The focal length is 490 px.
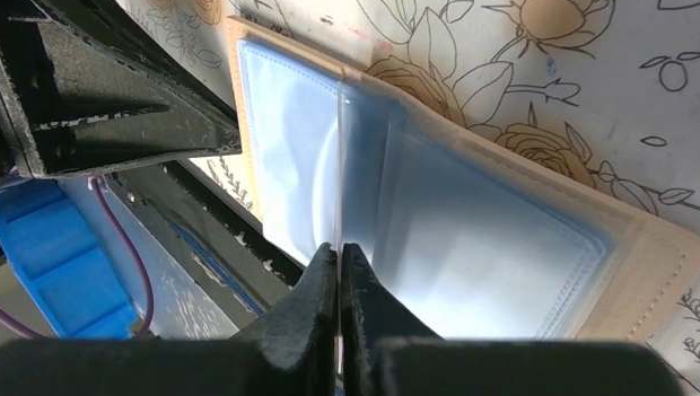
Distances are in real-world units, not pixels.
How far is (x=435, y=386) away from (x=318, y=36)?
0.451ft

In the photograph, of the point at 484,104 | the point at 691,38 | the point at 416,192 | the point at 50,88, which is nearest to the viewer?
the point at 691,38

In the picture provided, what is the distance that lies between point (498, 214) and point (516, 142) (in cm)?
1.9

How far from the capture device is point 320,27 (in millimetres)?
151

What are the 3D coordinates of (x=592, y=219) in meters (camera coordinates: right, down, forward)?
(0.053, 0.005, 0.108)

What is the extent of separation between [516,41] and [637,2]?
2.5cm

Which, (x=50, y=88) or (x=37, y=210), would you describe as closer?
(x=50, y=88)

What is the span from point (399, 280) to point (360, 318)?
8.8 centimetres

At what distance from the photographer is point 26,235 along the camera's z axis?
726 mm

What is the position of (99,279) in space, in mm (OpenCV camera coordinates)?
(-396, 129, 766)

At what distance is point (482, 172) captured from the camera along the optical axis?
12.3cm

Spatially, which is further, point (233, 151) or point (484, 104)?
point (233, 151)

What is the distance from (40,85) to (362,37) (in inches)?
4.92

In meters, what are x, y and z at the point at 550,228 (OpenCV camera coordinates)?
(0.047, 0.007, 0.115)

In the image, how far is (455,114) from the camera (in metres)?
0.129

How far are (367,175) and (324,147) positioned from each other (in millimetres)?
20

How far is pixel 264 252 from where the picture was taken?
282 millimetres

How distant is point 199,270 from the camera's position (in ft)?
1.251

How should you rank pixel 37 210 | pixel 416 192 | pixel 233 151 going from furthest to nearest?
pixel 37 210, pixel 233 151, pixel 416 192

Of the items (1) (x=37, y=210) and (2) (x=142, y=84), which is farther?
(1) (x=37, y=210)

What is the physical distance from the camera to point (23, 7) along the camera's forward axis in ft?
0.523

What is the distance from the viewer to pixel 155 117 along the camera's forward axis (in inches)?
7.74

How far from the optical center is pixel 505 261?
0.432ft
